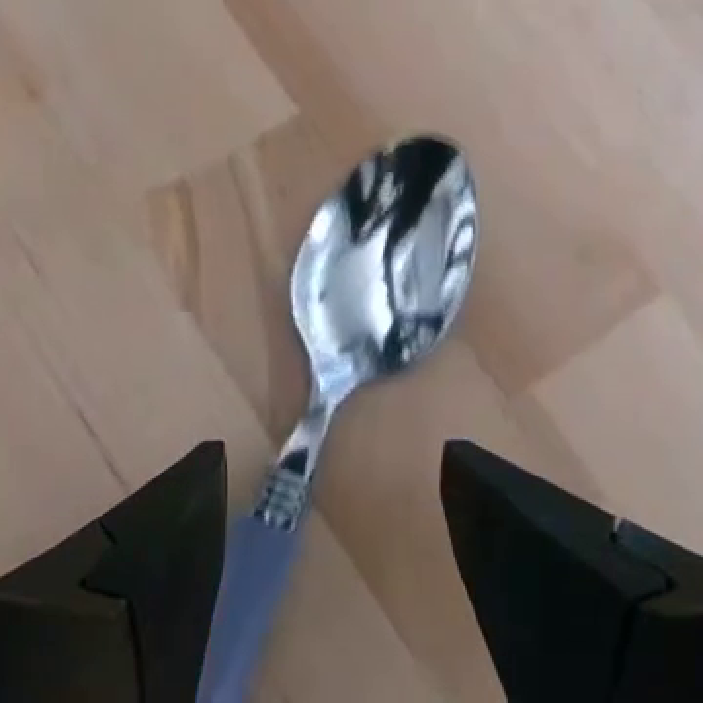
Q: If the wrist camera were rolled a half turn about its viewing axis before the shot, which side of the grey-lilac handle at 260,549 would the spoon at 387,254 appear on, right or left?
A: left
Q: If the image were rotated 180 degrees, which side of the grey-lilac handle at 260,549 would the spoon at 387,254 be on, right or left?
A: left
